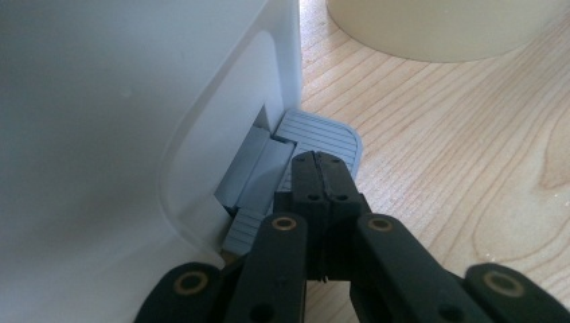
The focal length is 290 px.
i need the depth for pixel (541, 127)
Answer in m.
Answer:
approx. 0.134m
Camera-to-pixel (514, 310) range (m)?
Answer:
approx. 0.048m
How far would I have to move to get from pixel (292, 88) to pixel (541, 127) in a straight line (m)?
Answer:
approx. 0.117m
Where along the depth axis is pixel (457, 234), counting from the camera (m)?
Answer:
approx. 0.117m
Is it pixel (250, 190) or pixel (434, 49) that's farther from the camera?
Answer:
pixel (434, 49)
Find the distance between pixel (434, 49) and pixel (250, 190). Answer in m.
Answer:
approx. 0.122m
